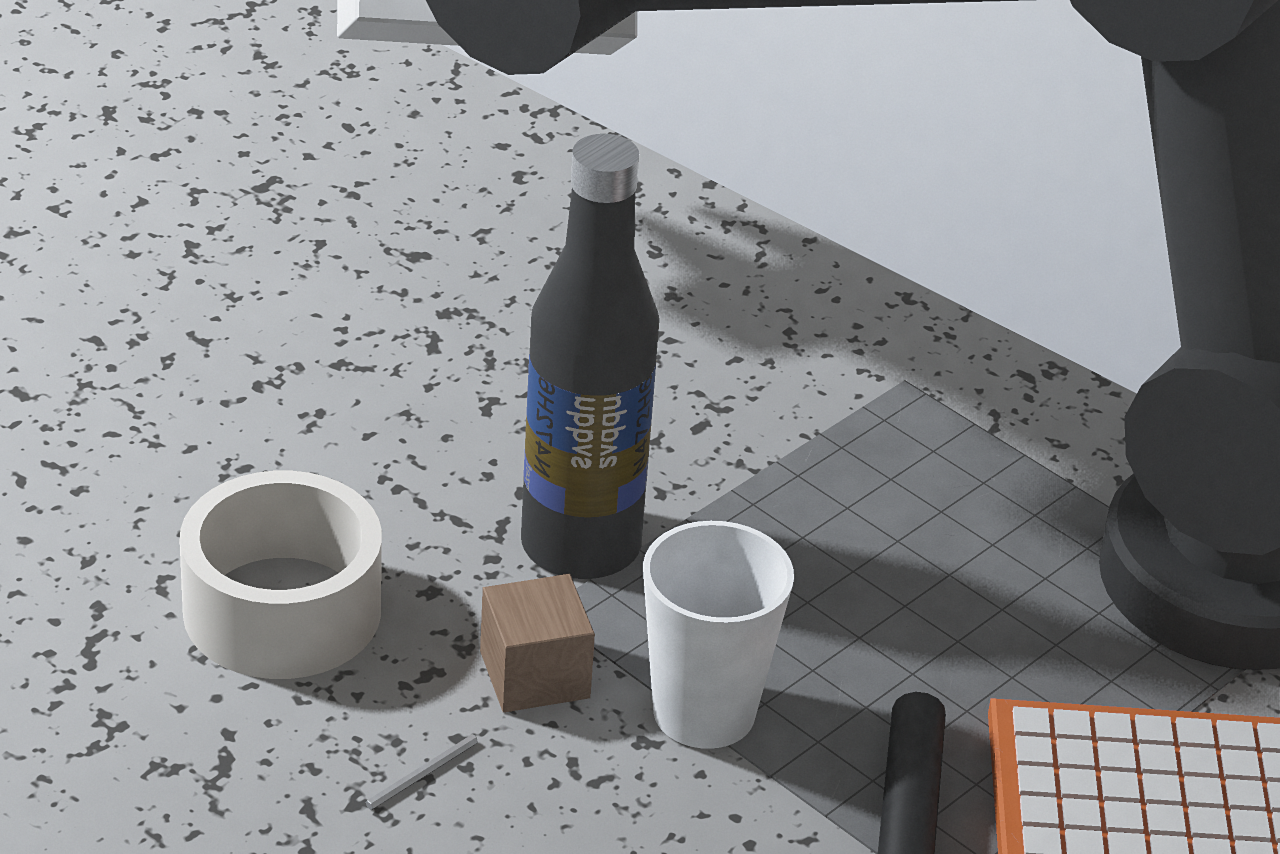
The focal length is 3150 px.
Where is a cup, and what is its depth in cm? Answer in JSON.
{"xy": [707, 651], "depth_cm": 140.2}
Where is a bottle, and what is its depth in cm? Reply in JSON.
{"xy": [591, 378], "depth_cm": 145.7}
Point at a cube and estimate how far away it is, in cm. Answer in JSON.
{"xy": [536, 642], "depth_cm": 144.0}
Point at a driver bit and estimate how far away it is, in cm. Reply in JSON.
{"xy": [421, 772], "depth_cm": 142.5}
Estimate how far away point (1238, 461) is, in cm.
144.8
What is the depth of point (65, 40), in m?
1.881
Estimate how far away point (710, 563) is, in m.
1.449
